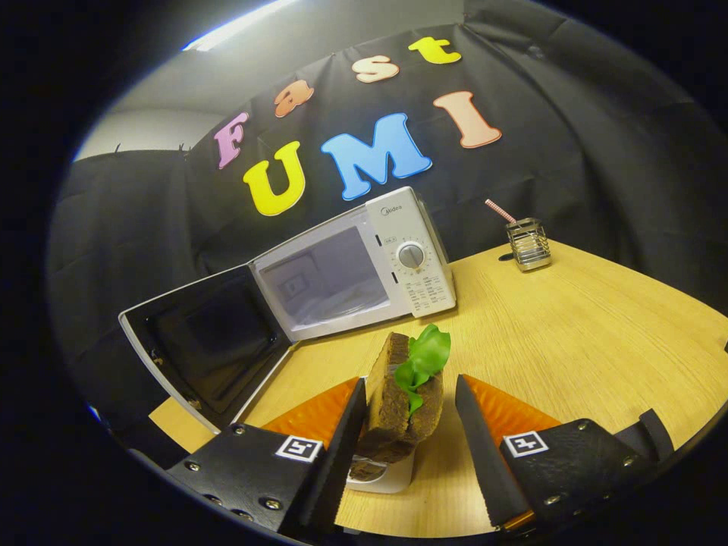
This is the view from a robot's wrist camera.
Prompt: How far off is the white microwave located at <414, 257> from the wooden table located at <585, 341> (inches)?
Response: 10.8

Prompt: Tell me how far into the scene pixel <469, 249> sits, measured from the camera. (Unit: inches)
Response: 28.9

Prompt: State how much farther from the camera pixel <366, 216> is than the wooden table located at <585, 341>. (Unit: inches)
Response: 9.4

